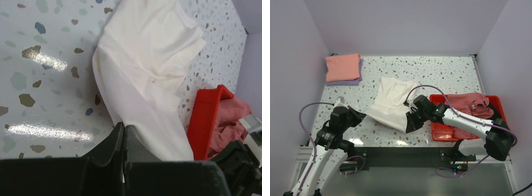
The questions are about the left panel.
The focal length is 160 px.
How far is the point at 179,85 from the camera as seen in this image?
45.8 centimetres

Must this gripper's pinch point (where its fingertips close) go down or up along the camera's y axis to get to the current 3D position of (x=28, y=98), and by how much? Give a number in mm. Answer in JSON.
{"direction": "up", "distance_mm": 25}

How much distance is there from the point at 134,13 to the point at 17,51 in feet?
0.71

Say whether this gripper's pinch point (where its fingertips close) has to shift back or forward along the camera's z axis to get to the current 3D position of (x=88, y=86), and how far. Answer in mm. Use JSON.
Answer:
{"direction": "forward", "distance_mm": 128}

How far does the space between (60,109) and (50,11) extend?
14.5cm

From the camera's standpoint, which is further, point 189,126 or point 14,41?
point 189,126

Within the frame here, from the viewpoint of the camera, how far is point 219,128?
22.89 inches

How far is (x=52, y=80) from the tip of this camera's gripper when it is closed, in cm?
15.4

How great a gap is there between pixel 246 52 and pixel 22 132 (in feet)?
3.34

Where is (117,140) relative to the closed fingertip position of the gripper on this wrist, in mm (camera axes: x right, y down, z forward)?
(-2, 1, -51)

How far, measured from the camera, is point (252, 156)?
27.1cm

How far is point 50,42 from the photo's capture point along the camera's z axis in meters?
0.23

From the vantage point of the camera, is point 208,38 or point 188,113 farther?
point 208,38

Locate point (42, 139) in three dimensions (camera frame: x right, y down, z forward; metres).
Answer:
(-0.136, 0.060, 0.237)

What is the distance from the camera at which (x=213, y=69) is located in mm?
594

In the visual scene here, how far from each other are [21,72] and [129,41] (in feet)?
0.64

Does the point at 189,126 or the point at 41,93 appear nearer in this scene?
the point at 41,93

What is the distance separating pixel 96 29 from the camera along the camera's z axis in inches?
10.84

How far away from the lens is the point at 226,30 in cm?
63.2

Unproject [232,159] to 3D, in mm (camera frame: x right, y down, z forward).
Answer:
(175, 106, 280)

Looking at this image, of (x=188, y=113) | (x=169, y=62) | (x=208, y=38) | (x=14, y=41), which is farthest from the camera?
(x=208, y=38)

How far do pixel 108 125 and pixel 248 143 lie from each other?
257 mm

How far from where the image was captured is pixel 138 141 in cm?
9.7

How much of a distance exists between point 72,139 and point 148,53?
23.2cm

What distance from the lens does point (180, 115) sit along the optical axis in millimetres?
473

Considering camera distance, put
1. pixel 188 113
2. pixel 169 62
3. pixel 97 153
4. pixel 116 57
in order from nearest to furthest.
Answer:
pixel 97 153 < pixel 116 57 < pixel 169 62 < pixel 188 113

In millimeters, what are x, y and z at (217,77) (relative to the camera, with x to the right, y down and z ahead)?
(331, -85, 624)
